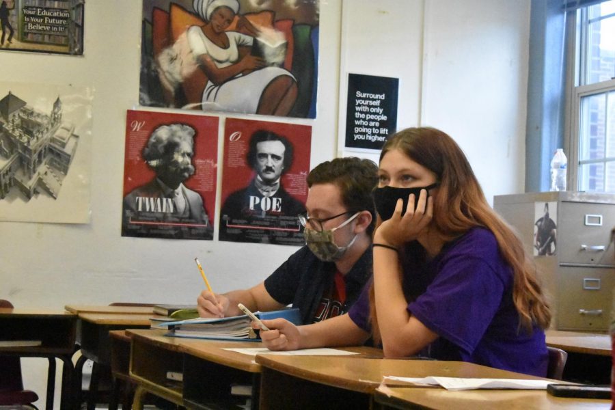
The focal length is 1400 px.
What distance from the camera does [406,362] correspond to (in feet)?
8.99

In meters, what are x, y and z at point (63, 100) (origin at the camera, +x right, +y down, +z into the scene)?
(-1.42, -0.61, 8.15)

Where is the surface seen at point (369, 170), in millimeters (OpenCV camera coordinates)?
(202, -112, 4569)

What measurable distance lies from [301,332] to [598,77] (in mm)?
5750

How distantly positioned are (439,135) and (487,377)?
1.18m

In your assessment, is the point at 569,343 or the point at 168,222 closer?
the point at 569,343

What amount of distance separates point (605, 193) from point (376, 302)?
466 centimetres

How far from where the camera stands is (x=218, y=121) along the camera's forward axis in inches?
336

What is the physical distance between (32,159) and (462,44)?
9.97ft

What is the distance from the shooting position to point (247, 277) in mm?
8555

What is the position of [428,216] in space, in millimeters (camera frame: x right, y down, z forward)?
(291, 27, 3388)

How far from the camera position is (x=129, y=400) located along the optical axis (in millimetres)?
5638

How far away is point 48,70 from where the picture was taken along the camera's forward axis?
815 cm

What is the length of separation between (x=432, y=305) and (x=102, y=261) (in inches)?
210

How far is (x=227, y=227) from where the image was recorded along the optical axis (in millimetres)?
8515

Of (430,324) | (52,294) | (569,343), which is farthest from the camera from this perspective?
(52,294)

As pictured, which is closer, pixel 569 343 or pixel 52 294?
pixel 569 343

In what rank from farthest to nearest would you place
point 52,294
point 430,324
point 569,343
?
point 52,294
point 569,343
point 430,324

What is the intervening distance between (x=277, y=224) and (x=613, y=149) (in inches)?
83.2

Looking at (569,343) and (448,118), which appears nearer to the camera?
(569,343)

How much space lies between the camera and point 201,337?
389 centimetres

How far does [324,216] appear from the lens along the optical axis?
444cm

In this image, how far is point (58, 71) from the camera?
8160mm
